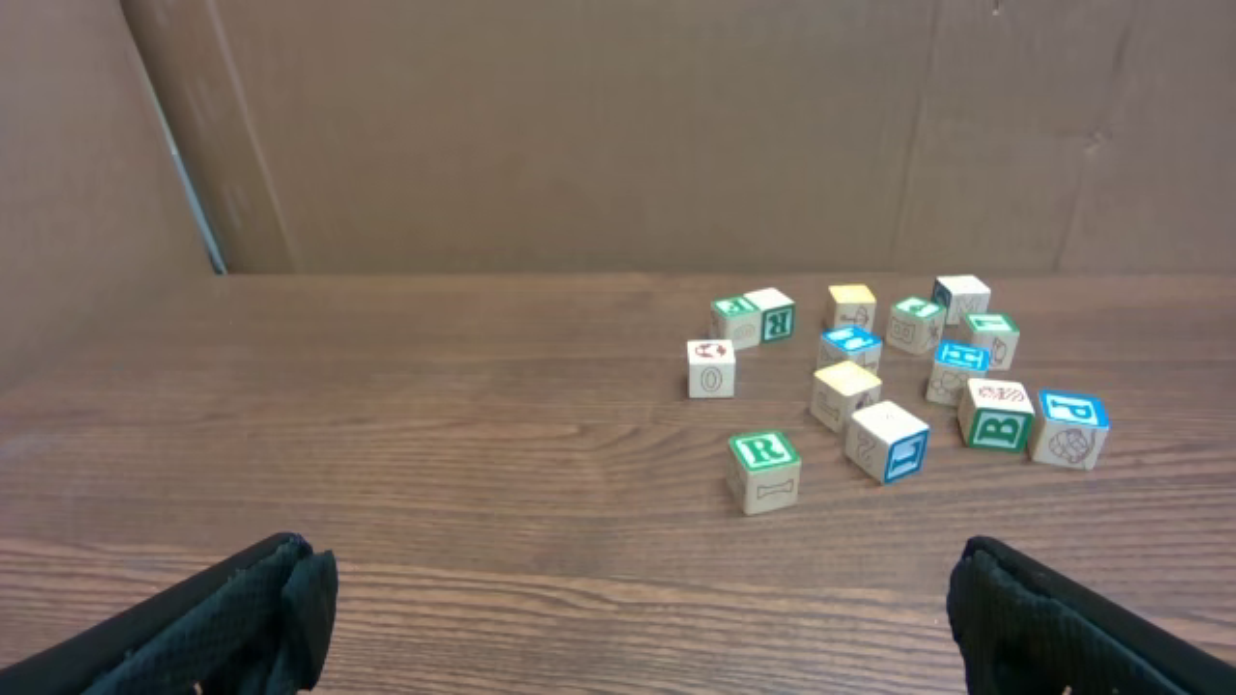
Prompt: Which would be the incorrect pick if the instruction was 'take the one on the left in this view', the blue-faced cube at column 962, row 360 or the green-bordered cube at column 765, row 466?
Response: The blue-faced cube

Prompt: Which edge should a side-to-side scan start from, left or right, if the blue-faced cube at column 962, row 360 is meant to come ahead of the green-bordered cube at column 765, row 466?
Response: Right

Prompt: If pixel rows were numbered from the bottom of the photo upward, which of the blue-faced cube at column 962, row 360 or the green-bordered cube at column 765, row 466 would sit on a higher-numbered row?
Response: The blue-faced cube

